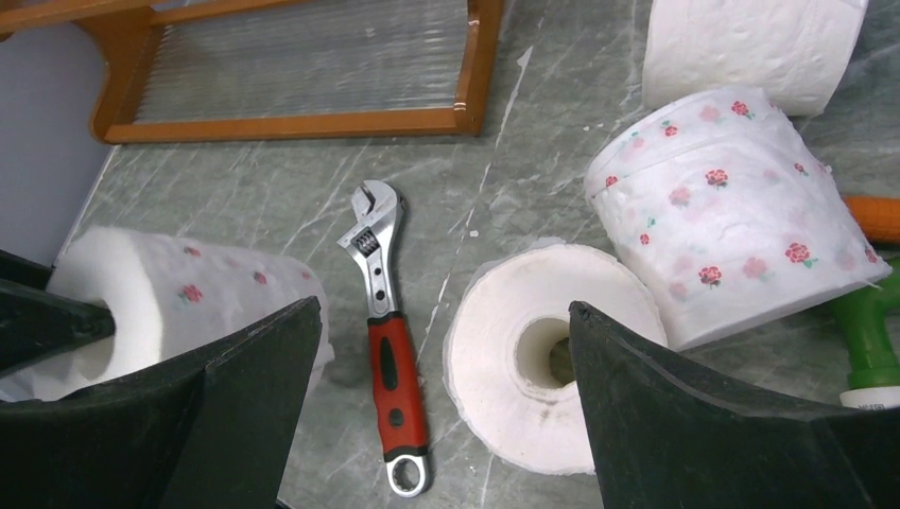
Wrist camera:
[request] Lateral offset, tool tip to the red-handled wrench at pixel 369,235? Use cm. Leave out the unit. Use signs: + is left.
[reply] 7.1
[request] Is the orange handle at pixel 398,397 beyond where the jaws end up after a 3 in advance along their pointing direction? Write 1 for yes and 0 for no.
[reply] 0
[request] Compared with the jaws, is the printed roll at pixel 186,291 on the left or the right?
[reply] left
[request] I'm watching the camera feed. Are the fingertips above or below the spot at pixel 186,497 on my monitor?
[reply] above
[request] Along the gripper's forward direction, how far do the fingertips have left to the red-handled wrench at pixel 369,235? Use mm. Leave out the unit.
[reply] 183
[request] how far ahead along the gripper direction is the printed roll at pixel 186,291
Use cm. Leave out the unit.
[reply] 5.0
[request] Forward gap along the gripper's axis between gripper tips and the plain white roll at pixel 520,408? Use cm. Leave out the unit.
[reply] 0.6
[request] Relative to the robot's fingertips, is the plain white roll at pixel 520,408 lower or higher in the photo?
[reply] lower
